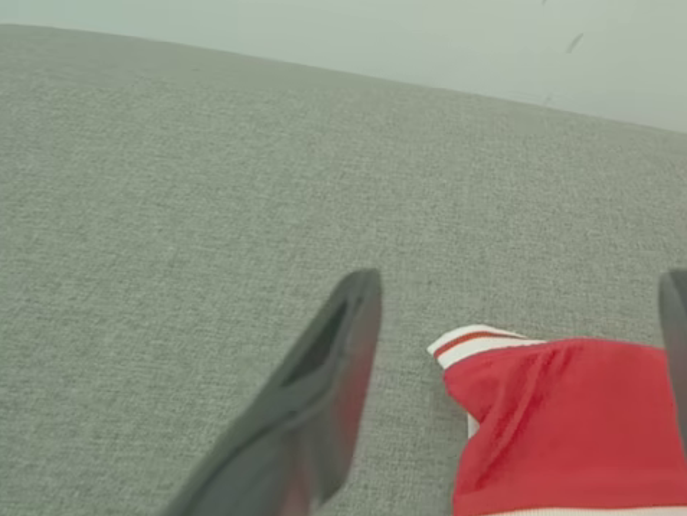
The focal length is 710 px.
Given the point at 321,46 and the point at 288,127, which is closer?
the point at 288,127

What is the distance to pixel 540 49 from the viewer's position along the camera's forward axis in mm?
558

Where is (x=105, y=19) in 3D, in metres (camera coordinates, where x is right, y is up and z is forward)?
(-0.177, 0.184, 0.595)

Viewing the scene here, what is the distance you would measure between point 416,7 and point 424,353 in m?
0.378

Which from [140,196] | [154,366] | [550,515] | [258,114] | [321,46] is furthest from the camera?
[321,46]

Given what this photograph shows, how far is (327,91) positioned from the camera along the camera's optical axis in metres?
0.427

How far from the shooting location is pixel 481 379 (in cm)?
21.5

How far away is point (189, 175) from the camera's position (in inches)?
13.39

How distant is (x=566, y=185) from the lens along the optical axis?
351mm

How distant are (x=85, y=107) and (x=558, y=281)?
254 mm

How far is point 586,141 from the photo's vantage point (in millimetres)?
396

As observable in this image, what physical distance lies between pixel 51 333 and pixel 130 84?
0.637 feet

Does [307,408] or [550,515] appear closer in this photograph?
[307,408]

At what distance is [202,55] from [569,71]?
0.965 ft

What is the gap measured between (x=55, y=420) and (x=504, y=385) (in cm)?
13.7

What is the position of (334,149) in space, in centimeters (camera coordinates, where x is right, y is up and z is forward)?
(-0.2, 5.5, 36.7)

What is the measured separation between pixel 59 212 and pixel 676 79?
0.481 meters

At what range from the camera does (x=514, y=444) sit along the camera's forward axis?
0.206 meters

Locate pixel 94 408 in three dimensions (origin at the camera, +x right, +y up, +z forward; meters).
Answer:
(-0.075, -0.047, 0.239)

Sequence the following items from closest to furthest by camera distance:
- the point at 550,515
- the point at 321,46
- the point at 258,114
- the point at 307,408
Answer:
1. the point at 307,408
2. the point at 550,515
3. the point at 258,114
4. the point at 321,46

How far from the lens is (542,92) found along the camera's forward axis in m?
0.578

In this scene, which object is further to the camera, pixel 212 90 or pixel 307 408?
pixel 212 90

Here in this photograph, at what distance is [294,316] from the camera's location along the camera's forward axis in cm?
27.0
